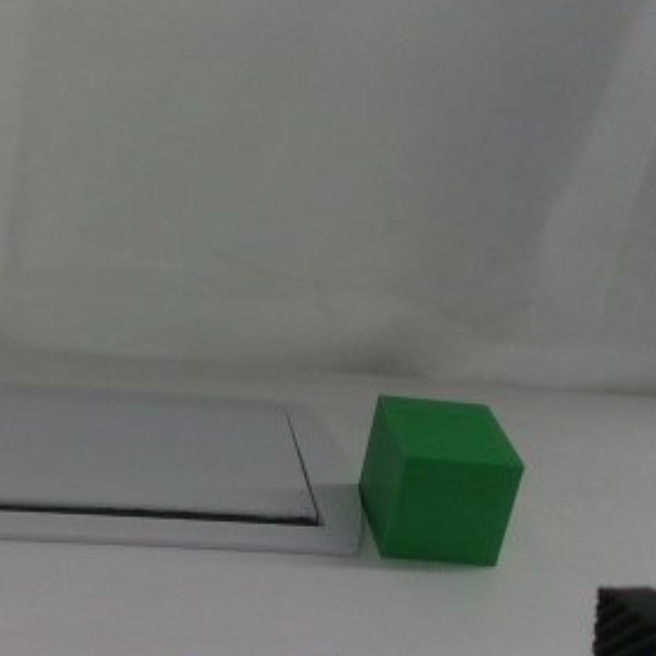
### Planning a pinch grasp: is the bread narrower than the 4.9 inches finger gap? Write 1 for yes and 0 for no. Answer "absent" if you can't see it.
absent

### Width of the small matte green cube please. (Unit: inches) Just the number. Answer "absent" if you can't see it.
2.6

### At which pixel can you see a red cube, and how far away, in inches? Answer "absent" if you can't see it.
absent

